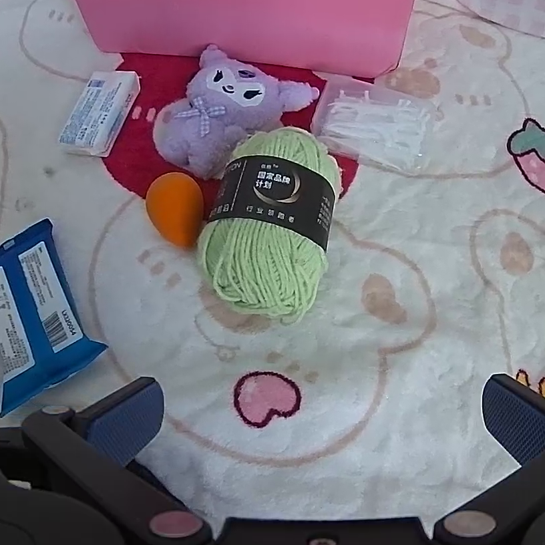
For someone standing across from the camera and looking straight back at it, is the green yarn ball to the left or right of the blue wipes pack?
left

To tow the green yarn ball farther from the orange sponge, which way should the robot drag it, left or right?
right

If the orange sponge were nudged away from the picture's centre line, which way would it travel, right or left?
left

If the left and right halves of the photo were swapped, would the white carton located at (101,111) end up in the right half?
yes

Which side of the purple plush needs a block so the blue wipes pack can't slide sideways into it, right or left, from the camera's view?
left

